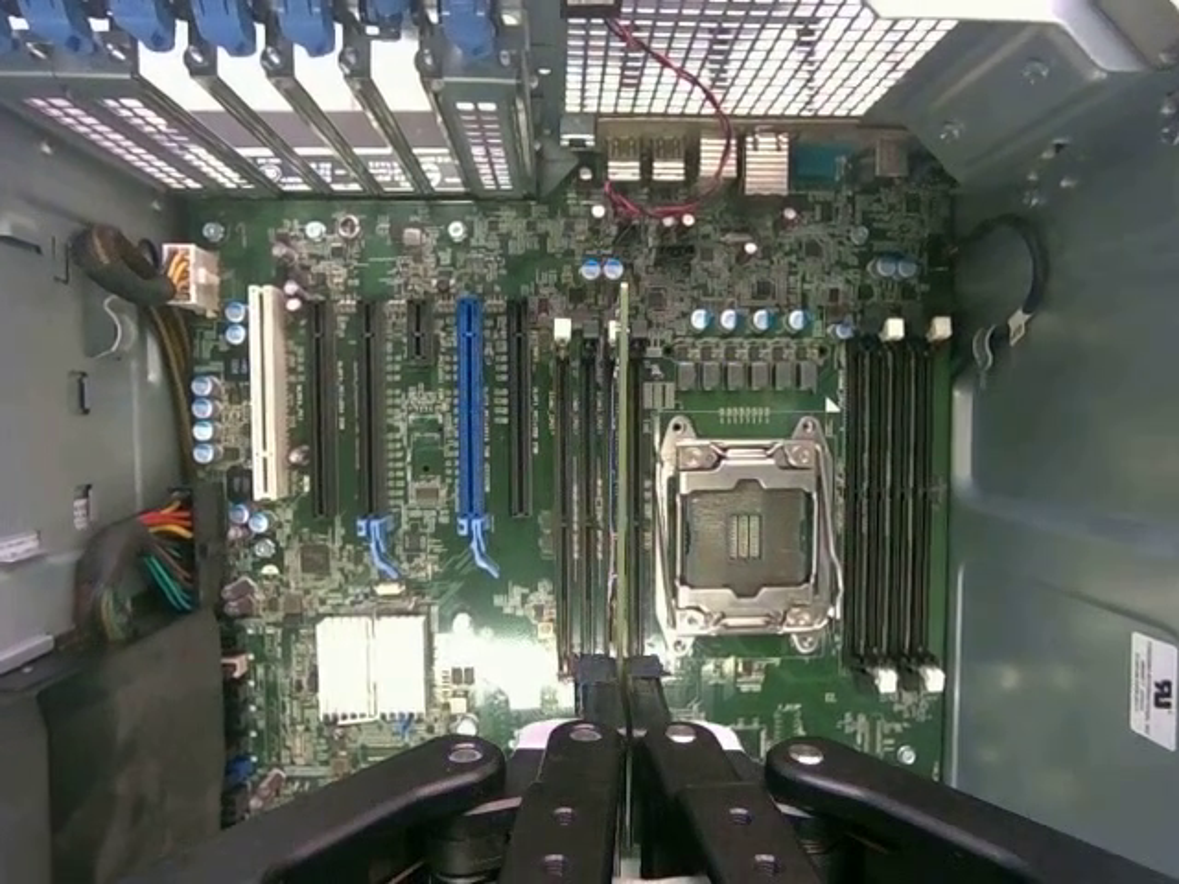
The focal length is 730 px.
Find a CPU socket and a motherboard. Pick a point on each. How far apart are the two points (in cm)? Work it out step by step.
CPU socket: pixel (743, 520), depth ≈ 31.0 cm
Motherboard: pixel (518, 437), depth ≈ 30.5 cm
Offset across the image ≈ 10.2 cm
Depth offset = 31.0 − 30.5 = 0.5 cm
Straight-line distance = √(offset across the image² + depth offset²) = √(10.2² + 0.5²) = 10.2 cm
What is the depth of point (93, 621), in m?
0.233
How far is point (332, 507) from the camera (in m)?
0.303
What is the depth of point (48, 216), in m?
0.226
